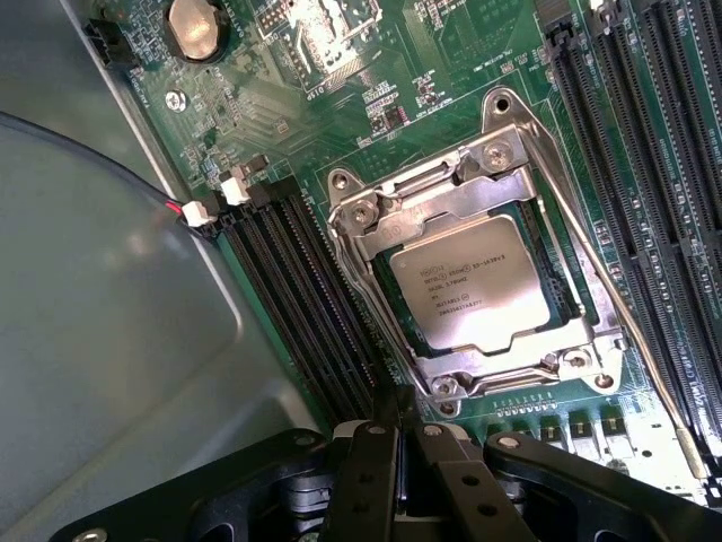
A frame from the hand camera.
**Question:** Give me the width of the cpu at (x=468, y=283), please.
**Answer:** 4.3 centimetres

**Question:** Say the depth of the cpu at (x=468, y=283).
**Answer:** 14.4 centimetres

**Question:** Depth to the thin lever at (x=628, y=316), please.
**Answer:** 13.5 centimetres

